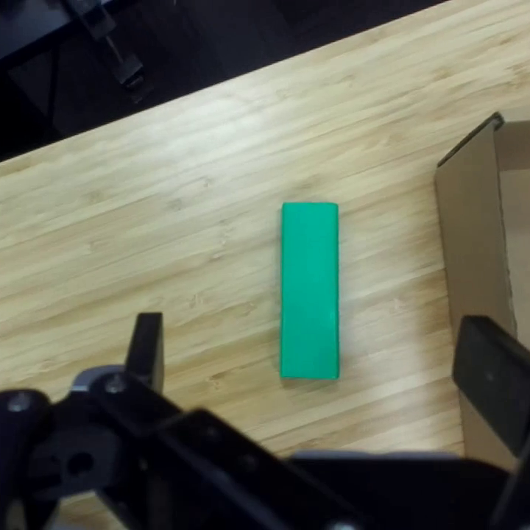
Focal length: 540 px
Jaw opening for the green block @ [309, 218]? 1.1 in
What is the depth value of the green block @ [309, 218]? 11.1 in
